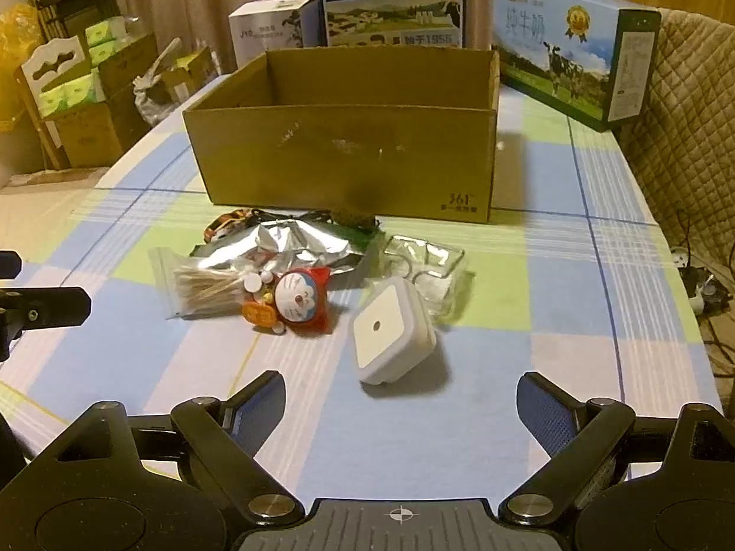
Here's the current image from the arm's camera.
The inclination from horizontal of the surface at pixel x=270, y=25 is 90°.
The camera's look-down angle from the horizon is 44°.
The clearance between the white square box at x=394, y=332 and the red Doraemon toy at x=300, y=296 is 3.3 centimeters.
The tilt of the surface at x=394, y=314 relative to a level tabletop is 42°.
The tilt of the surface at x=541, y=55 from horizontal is 89°.
